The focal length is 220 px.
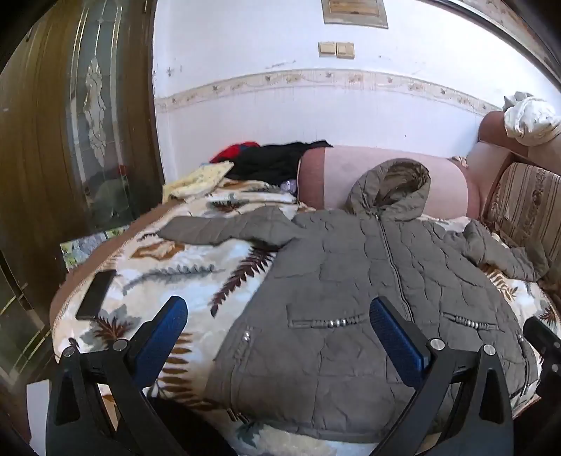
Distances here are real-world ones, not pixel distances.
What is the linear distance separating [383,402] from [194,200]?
854 mm

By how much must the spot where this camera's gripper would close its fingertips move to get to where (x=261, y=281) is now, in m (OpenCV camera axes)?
(-0.033, 0.056, 0.277)

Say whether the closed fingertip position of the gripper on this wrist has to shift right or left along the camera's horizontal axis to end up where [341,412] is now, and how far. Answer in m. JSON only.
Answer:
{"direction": "right", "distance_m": 0.069}

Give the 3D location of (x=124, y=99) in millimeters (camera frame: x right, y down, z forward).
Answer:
(-809, -707, 733)

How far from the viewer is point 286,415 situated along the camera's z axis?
0.174 metres

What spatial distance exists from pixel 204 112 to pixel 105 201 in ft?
2.342

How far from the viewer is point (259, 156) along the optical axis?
3.004 feet

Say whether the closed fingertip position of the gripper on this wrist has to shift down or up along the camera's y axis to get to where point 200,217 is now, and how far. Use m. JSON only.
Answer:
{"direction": "up", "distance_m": 0.091}

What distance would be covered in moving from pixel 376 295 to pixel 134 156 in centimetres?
124.8

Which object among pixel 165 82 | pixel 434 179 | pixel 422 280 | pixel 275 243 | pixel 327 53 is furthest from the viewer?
pixel 165 82

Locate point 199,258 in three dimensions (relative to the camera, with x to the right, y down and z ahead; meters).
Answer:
(-0.190, 0.057, 0.488)

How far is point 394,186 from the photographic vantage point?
2.074 feet

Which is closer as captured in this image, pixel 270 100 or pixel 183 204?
pixel 183 204

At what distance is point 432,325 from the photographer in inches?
9.96

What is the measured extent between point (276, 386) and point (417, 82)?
4.049 ft

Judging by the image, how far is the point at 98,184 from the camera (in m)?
0.734

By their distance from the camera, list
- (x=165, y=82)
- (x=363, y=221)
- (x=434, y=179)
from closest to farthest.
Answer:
(x=363, y=221)
(x=434, y=179)
(x=165, y=82)

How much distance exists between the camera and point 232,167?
92.8 centimetres

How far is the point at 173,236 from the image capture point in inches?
22.21

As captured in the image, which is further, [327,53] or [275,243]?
[327,53]

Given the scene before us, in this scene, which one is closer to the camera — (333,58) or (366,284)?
(366,284)

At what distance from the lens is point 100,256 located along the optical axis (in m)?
0.486

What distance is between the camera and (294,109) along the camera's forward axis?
917 millimetres

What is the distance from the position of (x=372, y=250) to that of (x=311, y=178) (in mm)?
422

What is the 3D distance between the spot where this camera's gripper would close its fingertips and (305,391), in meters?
0.162

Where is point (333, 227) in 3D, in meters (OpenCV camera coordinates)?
(0.142, -0.019, 0.554)

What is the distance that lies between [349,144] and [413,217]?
20.44 inches
